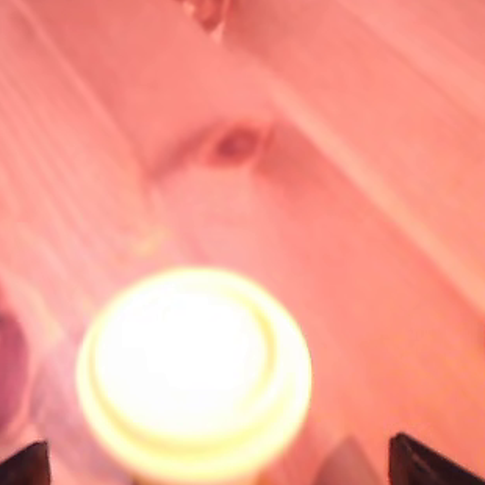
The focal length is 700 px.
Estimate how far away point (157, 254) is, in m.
0.18
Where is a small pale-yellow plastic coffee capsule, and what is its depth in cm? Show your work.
Location: (194, 363)
Endpoints: (102, 310), (278, 455)
Apparent span = sqrt((278 - 102)^2 + (455 - 310)^2) = 228 px
Physical span ≈ 3.5 cm
Distance from the camera = focal length * physical span / apparent span = 700 * 3.5 / 228 = 10.7 cm
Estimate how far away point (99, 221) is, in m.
0.18
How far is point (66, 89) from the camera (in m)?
0.21
